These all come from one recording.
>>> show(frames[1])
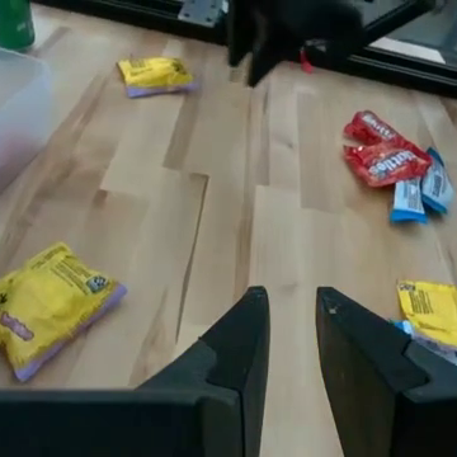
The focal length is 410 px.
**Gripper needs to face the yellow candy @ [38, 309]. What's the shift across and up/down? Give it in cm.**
Left: 13.7 cm and down: 6.8 cm.

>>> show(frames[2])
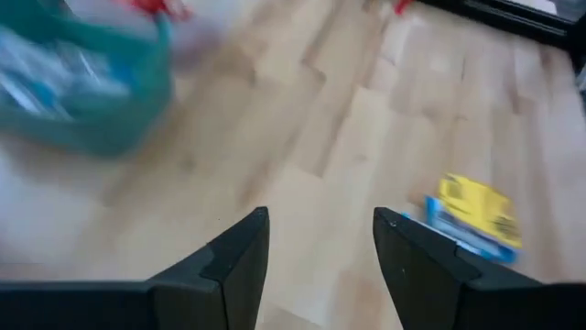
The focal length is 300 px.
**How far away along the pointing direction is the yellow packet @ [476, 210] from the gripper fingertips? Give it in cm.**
About 16.5 cm.

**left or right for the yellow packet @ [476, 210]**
Right.

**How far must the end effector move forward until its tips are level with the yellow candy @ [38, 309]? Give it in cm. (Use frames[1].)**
About 11.2 cm.

